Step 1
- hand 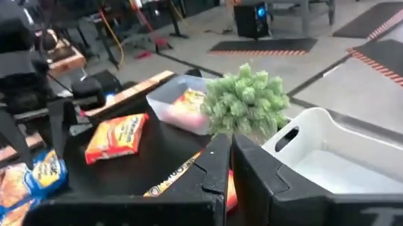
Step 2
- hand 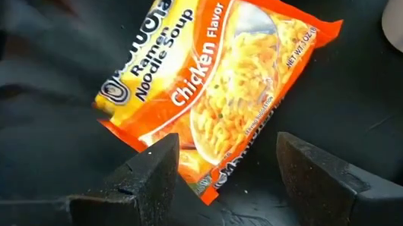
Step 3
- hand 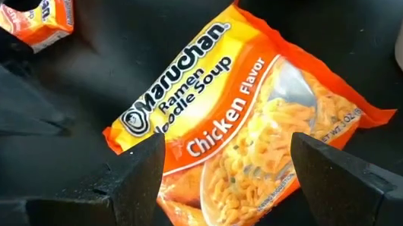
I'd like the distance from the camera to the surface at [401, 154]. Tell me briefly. Roughly 0.4 feet.
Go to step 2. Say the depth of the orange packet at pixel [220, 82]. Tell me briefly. I'd say 0.5 feet.
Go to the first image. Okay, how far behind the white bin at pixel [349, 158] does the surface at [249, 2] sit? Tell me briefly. 10.1 feet behind.
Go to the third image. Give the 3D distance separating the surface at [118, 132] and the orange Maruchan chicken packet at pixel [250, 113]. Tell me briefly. Approximately 0.3 feet.
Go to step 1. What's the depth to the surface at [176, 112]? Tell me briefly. Close to 1.7 feet.
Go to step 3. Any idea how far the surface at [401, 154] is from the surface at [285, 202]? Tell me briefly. My estimate is 0.2 feet.
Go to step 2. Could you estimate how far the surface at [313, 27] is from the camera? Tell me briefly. It's roughly 0.4 feet from the lens.
